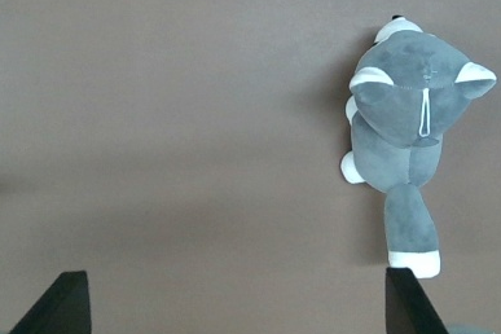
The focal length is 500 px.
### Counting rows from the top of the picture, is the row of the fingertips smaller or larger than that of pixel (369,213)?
larger

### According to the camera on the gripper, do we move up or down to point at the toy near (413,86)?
up

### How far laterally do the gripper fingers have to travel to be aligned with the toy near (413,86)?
right 14.6 centimeters

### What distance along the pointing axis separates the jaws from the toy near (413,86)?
30.8 centimeters

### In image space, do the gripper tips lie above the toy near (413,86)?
no

